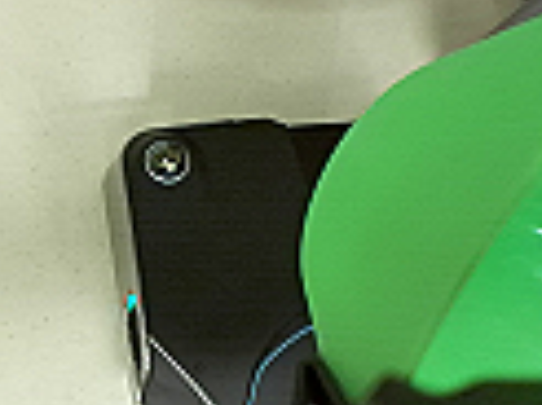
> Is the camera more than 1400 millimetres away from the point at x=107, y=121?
No.
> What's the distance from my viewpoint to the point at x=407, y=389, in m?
0.089 metres.
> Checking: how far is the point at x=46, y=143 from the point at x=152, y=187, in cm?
39.6 centimetres.
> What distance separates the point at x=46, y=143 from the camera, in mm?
729 millimetres.
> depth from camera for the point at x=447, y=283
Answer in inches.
4.3 inches.
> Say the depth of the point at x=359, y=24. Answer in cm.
96.7 centimetres.
